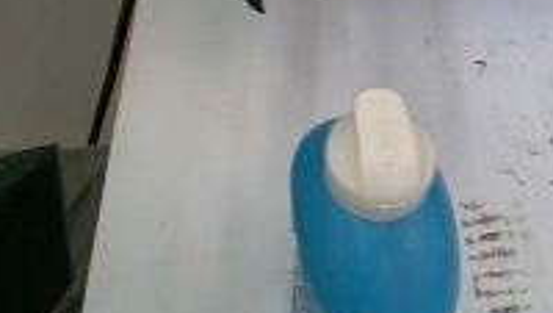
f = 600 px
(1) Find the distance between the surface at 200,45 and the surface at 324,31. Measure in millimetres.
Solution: 94 mm
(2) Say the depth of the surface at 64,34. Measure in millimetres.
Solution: 1305 mm
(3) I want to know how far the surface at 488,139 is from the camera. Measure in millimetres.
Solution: 397 mm
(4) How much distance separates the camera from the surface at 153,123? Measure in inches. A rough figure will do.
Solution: 16 in
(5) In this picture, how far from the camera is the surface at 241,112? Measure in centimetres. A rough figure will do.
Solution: 41 cm
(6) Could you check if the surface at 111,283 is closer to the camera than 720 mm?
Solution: yes
